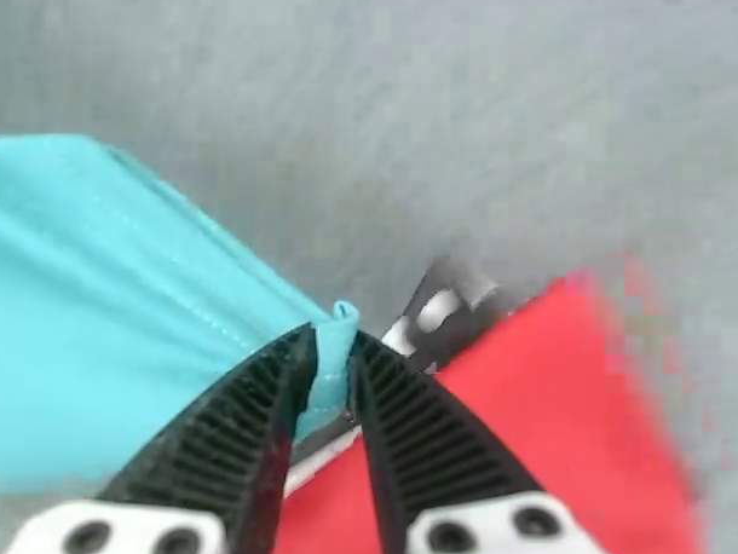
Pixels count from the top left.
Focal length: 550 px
[request] The red shirt seen at x=566, y=410 from the spot at pixel x=480, y=394, distance?
Options: 10 mm | 5 mm | 35 mm | 19 mm
[reply] 35 mm
[request] Which is nearest the camera out of the spot at pixel x=480, y=394 and the spot at pixel x=583, y=44?
Options: the spot at pixel x=480, y=394 | the spot at pixel x=583, y=44
[reply] the spot at pixel x=480, y=394
[request] At what distance from the camera does the red shirt seen at x=566, y=410 appear?
Options: 208 mm | 145 mm | 101 mm
[reply] 208 mm
[request] Tell me how far into the scene the spot at pixel x=571, y=497 sits, measured from the camera.
Options: 206 mm | 100 mm | 144 mm
[reply] 206 mm
[request] If I'm looking through this camera, how far away is the spot at pixel x=121, y=22?
Options: 204 mm | 145 mm
[reply] 204 mm
[request] How far away does the spot at pixel x=733, y=201 sit from the point where this was shot?
Options: 282 mm | 483 mm | 96 mm | 165 mm
[reply] 282 mm
[request] How far from the camera would you say the spot at pixel x=499, y=244 is?
Options: 117 mm | 256 mm | 53 mm
[reply] 256 mm
[request] From where this photo was taken, how far away is the spot at pixel x=722, y=282?
Options: 289 mm | 423 mm
[reply] 289 mm
